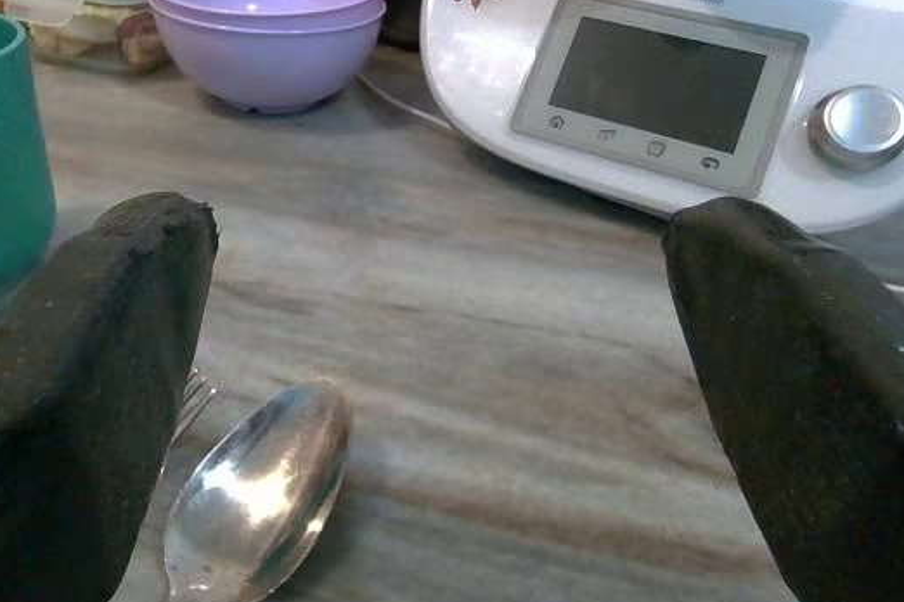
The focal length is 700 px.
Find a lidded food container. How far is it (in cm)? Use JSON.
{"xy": [94, 0], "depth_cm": 42.7}
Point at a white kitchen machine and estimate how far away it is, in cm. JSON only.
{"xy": [681, 23], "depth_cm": 34.0}
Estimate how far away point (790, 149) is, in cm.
30.7
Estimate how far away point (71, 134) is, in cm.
38.6
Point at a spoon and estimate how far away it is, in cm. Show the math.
Pixel: (255, 500)
Endpoints: (208, 457), (309, 551)
Apparent size = √((309 - 208)² + (551 - 457)²) = 138 px
Real size ≈ 3.7 cm
Depth = focal length · real size / apparent size = 700 · 3.7 / 138 = 18.8 cm
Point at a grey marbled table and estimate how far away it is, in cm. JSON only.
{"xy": [510, 301], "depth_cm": 28.8}
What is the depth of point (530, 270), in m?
0.307
